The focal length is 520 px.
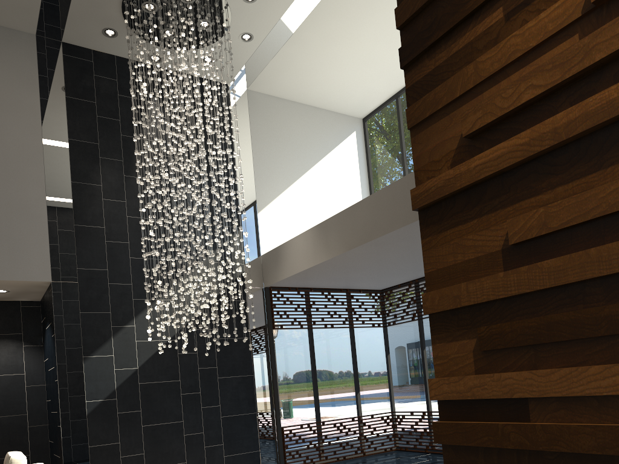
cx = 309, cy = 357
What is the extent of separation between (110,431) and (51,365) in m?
1.17

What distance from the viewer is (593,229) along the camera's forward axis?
0.84 metres

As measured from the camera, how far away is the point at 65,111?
21.8 ft

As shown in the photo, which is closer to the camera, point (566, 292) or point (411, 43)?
point (566, 292)

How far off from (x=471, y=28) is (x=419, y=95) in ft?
0.52

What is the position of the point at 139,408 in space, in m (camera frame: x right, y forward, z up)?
(-2.22, 6.80, -0.67)

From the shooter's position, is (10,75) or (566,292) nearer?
(566,292)

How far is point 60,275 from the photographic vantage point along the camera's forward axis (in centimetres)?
643

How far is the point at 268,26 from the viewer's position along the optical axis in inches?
266

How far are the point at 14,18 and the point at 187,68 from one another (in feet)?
6.95

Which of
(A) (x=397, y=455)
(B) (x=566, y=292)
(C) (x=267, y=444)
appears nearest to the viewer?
(B) (x=566, y=292)

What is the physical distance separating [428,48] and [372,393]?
7.95 metres

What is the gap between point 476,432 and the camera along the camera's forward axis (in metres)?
1.03

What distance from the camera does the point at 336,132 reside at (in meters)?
9.02

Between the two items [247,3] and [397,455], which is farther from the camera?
[397,455]

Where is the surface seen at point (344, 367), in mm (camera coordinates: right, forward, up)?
(576, 8643, -164)

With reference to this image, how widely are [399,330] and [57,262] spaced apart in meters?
5.28

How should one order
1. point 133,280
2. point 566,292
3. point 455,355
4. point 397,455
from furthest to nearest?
point 397,455 > point 133,280 > point 455,355 > point 566,292

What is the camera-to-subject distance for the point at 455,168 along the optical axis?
1046 mm

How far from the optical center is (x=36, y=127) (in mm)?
6443

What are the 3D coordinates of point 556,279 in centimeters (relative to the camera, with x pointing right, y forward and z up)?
(42, 88, 13)

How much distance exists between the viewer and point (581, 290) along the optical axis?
2.83 ft

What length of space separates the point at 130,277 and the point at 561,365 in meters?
6.70
